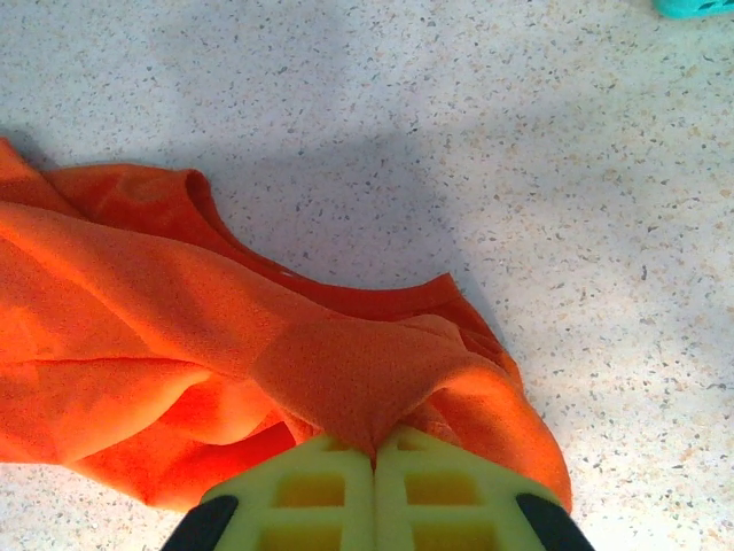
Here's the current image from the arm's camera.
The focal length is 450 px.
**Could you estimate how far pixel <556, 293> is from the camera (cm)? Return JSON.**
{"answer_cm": 24.5}

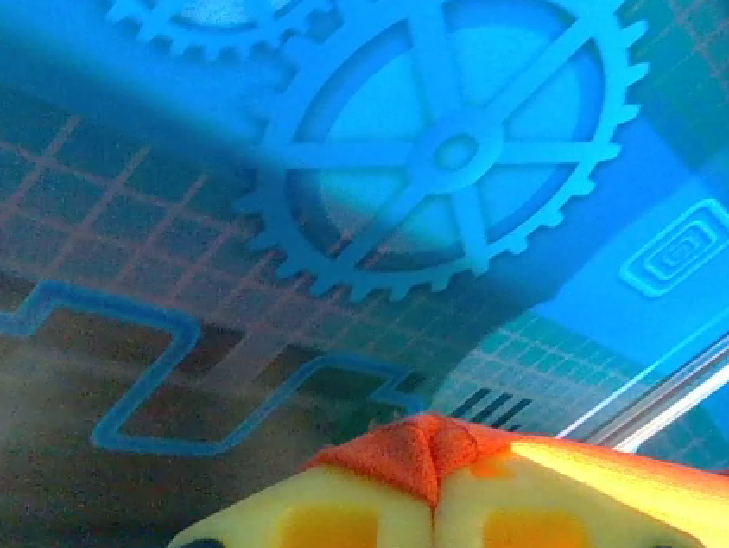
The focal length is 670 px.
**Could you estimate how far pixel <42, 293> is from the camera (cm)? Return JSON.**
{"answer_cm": 40.3}

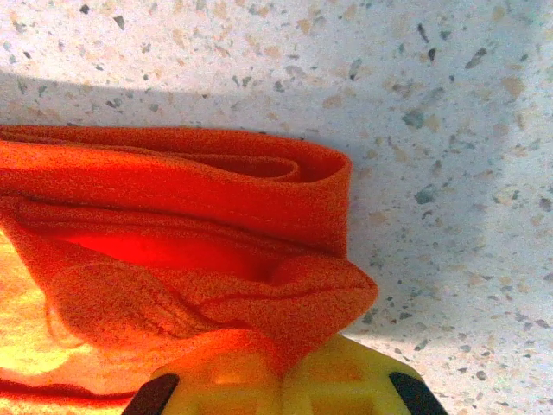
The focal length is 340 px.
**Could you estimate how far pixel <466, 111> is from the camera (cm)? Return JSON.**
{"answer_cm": 6.5}

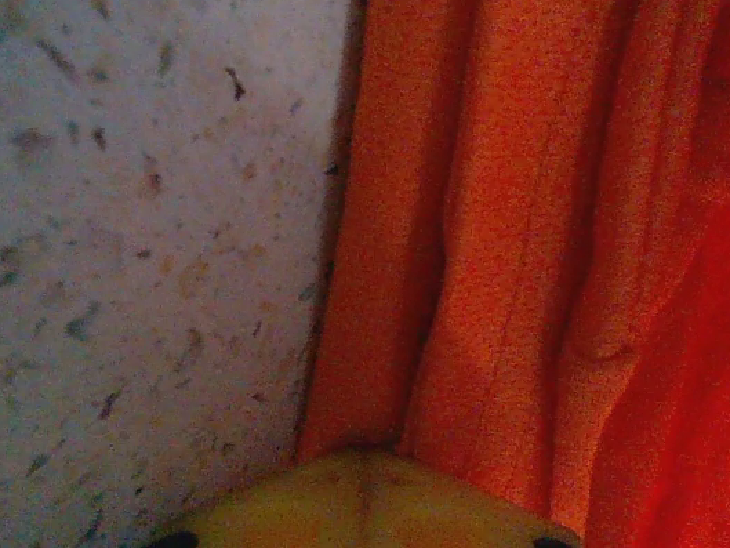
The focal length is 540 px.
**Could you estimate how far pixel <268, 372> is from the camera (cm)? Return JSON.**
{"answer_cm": 7.0}

